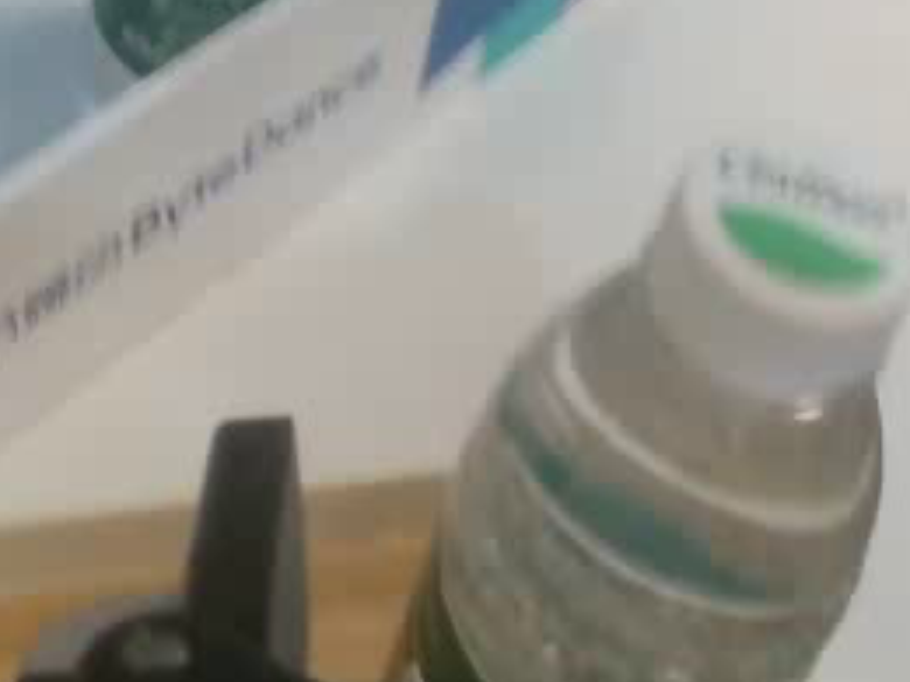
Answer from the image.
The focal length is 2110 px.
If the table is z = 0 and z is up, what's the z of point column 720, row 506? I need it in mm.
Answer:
143 millimetres
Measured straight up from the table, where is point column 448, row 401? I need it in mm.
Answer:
0 millimetres
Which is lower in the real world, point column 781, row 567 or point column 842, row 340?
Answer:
point column 781, row 567
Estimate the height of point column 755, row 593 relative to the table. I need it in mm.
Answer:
130 millimetres
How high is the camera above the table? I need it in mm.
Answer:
386 millimetres
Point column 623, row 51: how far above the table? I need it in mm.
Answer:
0 millimetres
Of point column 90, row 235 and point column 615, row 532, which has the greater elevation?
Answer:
point column 615, row 532
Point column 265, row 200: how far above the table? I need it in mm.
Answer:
19 millimetres
